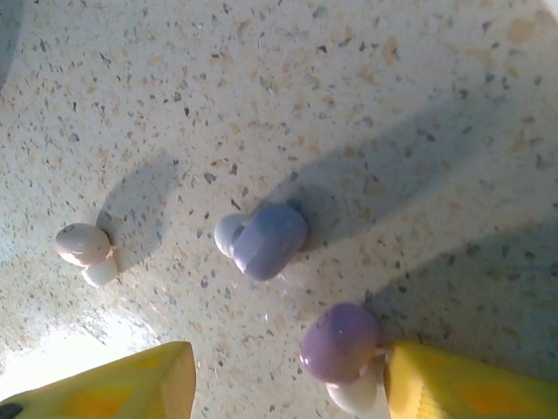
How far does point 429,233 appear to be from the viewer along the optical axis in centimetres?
8.6

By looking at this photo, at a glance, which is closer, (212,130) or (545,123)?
(545,123)

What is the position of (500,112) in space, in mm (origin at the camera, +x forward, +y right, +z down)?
(75, 43, -19)

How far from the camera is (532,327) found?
0.078 m

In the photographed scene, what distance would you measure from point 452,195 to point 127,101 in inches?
4.20

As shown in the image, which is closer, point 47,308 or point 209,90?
point 209,90

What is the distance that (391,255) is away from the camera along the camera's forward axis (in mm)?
92

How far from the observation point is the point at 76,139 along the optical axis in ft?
0.505

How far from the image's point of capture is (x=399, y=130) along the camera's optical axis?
0.086 m

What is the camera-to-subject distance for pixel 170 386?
74 millimetres

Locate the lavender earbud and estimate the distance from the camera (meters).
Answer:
(262, 239), 0.095 meters

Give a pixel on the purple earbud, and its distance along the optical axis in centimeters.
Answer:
[341,344], 8.8 centimeters

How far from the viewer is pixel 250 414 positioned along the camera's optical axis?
126mm

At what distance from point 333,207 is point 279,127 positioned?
25 mm

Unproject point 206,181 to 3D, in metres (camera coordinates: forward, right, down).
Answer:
(0.120, -0.022, -0.008)

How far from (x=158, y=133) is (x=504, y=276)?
105 millimetres

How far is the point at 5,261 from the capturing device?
20.8cm

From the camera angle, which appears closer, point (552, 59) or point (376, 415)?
point (552, 59)

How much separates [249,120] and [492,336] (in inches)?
3.07

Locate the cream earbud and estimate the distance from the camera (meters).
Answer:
(85, 246), 0.144 meters
